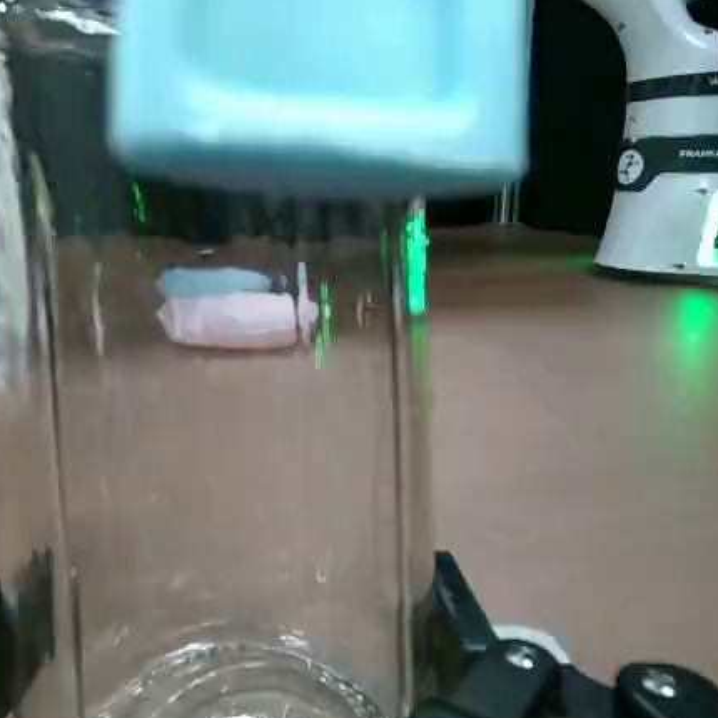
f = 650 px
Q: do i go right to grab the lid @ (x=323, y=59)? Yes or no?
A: yes
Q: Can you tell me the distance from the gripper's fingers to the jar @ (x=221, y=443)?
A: 4 cm
